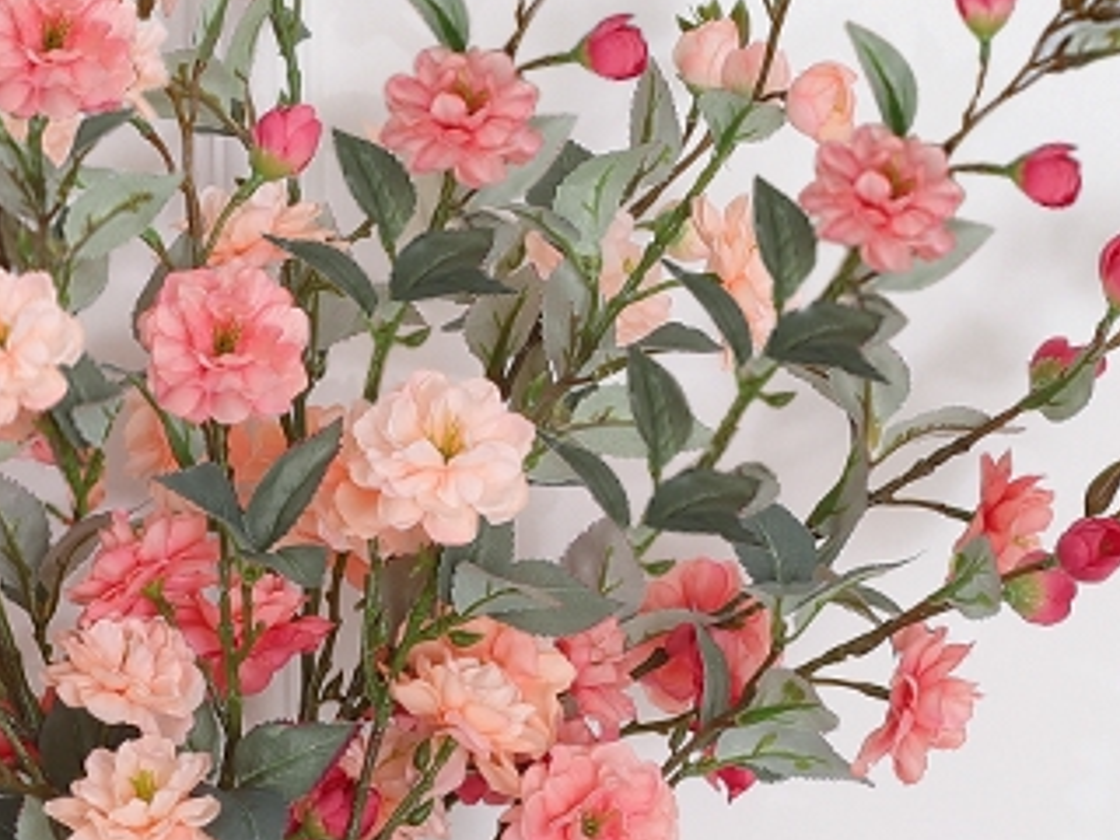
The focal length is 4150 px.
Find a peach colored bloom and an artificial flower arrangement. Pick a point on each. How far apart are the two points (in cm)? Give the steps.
Peach colored bloom: at (439, 456), depth ≈ 113.8 cm
Artificial flower arrangement: at (218, 435), depth ≈ 121.9 cm
Offset in the image plane ≈ 6.0 cm
Depth offset = 121.9 - 113.8 = 8.1 cm
Total distance = sqrt(offset in the image plane^2 + depth offset^2) = sqrt(6.0^2 + 8.1^2) = 10.1 cm
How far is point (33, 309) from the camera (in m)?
1.145
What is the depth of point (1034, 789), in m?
1.343
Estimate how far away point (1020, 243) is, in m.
1.329
